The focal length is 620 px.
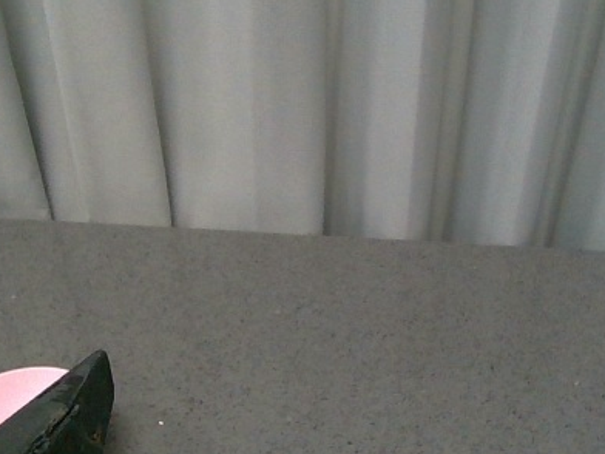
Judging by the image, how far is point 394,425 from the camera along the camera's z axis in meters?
0.454

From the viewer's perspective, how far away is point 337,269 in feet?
2.063

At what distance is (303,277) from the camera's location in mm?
615

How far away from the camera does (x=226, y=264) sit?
633mm

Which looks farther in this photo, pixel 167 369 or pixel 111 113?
pixel 111 113

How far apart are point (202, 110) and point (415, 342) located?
31.6cm

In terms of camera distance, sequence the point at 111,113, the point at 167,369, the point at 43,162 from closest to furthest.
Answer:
the point at 167,369
the point at 111,113
the point at 43,162

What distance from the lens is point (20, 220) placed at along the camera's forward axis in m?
0.715

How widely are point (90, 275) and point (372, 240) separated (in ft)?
0.981

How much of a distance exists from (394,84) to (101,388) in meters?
0.545

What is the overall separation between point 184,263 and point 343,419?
257 millimetres

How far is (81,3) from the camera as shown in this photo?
561mm

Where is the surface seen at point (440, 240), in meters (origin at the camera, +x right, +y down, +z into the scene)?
(0.162, 0.015, 0.724)

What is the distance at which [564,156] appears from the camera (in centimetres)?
67.3

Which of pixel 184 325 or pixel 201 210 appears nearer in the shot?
pixel 184 325

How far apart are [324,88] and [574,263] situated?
316mm

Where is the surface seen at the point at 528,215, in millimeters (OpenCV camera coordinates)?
(246, -13, 668)

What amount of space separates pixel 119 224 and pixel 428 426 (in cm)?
42.6

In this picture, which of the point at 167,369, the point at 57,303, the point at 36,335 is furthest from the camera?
the point at 57,303

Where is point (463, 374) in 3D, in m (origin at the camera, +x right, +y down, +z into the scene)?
(0.131, 0.119, 0.497)

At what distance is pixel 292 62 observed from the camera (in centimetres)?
59.3

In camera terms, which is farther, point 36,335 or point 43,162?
point 43,162

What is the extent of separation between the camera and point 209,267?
0.628 metres
